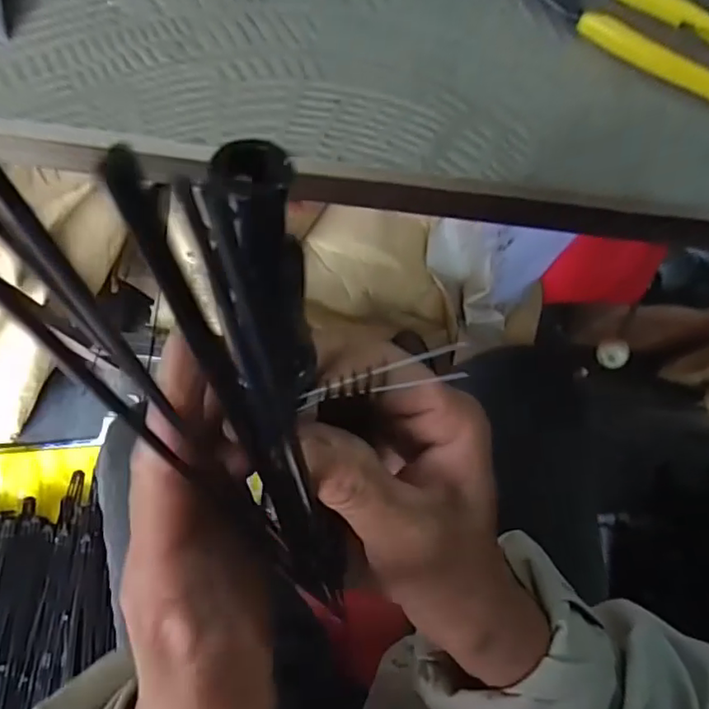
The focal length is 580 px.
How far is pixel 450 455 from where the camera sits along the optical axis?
0.18 meters

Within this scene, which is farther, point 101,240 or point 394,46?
point 101,240

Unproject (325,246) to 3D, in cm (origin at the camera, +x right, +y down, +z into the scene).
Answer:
(-5.3, -19.2, 105.5)

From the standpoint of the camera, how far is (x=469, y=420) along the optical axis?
0.18 meters

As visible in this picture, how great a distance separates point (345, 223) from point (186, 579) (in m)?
0.93

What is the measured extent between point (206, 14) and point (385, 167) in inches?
5.50

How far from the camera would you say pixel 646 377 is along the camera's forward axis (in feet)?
3.41

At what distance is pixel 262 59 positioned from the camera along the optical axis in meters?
0.34

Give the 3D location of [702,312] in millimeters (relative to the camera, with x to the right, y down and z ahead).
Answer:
(561, -67, 960)

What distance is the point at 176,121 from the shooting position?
32.6 centimetres

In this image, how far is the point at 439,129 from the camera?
1.097 ft

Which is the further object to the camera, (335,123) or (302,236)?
(302,236)

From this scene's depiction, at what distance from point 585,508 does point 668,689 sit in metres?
0.93

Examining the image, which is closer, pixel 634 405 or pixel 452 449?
pixel 452 449

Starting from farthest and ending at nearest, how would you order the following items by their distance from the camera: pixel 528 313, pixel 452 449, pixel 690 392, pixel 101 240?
pixel 528 313 > pixel 690 392 > pixel 101 240 > pixel 452 449

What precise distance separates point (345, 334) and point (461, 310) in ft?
0.73

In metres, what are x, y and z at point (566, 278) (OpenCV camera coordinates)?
(0.267, -0.095, 0.749)

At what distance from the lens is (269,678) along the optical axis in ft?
0.69

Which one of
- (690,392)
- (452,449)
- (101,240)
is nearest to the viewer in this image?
(452,449)

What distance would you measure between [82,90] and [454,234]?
2.715 ft

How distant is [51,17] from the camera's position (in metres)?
0.34

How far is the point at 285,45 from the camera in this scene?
0.34m

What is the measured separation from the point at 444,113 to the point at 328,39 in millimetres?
81
